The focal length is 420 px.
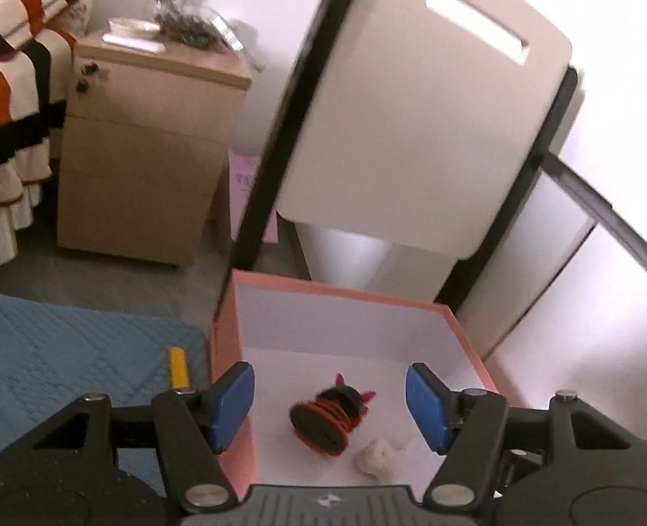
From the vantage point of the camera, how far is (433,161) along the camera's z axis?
457 millimetres

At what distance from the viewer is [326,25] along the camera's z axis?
13.38 inches

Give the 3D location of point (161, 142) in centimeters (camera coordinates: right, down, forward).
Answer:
(-37.5, -28.1, 88.1)

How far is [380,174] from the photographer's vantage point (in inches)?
17.70

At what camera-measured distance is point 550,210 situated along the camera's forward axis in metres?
0.48

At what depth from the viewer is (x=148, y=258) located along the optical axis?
1.08m

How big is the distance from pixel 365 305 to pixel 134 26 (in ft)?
2.82

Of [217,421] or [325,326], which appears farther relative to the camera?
[325,326]

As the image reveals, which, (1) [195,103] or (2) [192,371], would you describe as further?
(1) [195,103]

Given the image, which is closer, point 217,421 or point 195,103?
point 217,421

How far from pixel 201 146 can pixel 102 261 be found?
1.469ft

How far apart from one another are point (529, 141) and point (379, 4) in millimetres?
268

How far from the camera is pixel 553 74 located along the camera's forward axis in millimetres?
428

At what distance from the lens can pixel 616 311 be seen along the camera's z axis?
388mm

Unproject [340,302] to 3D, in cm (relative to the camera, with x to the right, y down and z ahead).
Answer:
(2.1, 4.8, 50.6)

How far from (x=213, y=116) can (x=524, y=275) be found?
2.373 feet

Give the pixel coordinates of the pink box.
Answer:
(461, 341)

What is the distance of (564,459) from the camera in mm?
62
